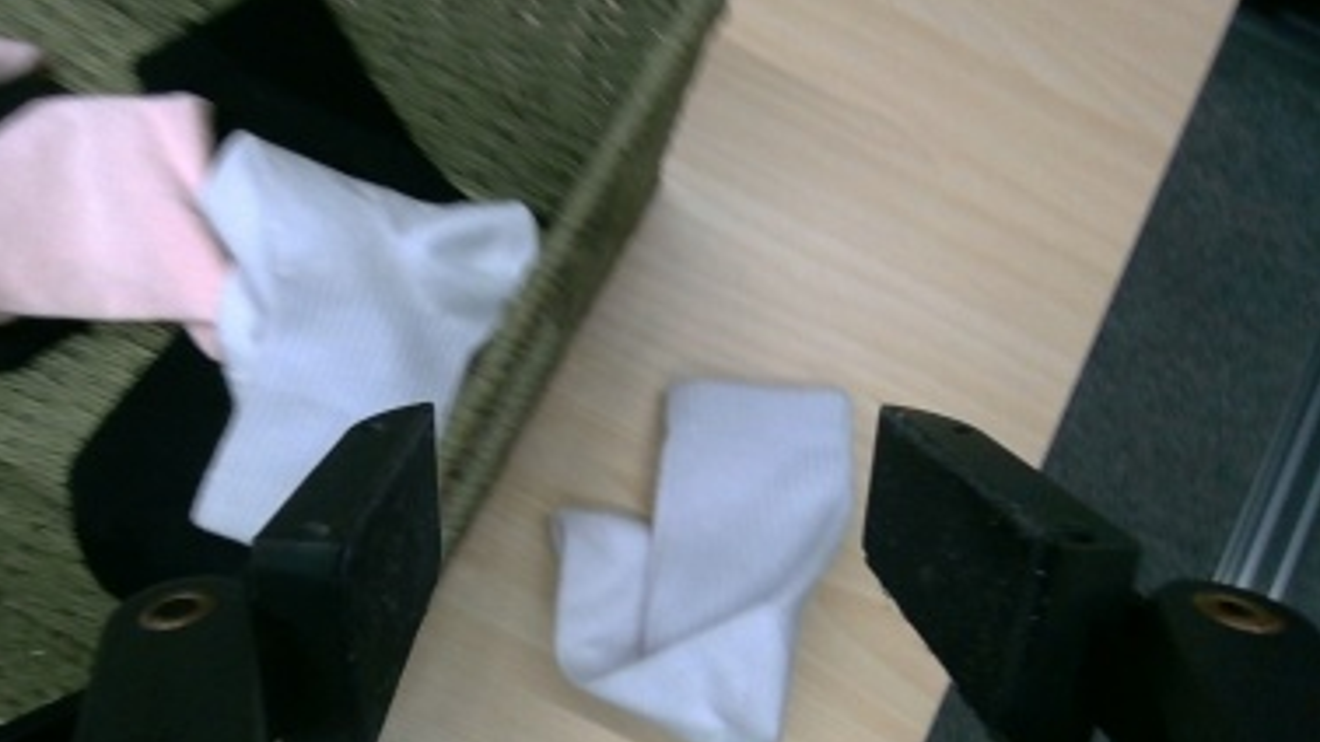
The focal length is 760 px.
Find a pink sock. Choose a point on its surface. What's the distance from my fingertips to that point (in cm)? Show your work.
Where the fingertips would meet: pixel (650, 471), depth ≈ 11.2 cm
Pink sock: pixel (54, 229), depth ≈ 25.6 cm
Forward = object depth − fingertip depth = 25.6 − 11.2 = 14.4 cm
Right of the fingertips ≈ -19.0 cm
Down from the fingertips ≈ -7.1 cm
Total distance = √(forward² + right² + down²) = √(14.4² + (-19.0)² + (-7.1)²) = 24.9 cm
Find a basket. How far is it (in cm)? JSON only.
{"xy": [533, 82], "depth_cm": 27.0}
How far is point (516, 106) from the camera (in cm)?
29.1
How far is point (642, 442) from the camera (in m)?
0.283
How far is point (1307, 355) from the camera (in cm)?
94.7
